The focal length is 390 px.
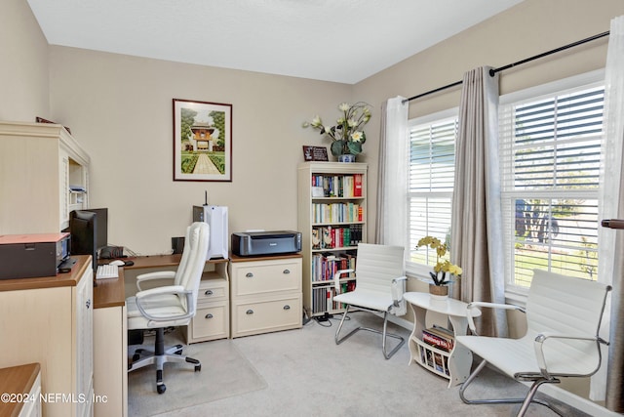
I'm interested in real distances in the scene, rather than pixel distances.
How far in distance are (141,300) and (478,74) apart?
121 inches

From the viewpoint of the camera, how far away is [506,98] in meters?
2.89

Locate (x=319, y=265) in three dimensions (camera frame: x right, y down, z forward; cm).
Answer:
(8, 62, 427)

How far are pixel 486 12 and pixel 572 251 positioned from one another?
1.82 m

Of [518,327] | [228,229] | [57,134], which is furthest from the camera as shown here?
[228,229]

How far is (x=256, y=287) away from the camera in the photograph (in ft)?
12.4

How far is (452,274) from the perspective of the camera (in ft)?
10.2

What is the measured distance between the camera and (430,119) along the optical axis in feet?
11.9

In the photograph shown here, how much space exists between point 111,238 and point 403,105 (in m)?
3.13

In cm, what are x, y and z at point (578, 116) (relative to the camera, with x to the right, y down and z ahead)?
(170, -58, 248)

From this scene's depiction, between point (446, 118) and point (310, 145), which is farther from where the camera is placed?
point (310, 145)

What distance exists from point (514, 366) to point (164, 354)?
94.1 inches

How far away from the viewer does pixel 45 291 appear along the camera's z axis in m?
1.57

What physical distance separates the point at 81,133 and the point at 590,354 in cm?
420

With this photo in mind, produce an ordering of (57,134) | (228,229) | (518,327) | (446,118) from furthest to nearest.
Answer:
(228,229), (446,118), (518,327), (57,134)

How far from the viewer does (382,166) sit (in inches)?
161

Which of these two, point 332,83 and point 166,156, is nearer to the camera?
point 166,156

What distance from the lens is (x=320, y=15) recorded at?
2939 mm

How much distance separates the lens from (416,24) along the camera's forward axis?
3.11m

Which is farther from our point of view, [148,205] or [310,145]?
[310,145]

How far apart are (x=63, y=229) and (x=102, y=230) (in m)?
1.04

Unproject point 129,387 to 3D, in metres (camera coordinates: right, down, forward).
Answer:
(-1.29, 1.26, 2.75)

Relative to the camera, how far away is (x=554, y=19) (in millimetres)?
2562
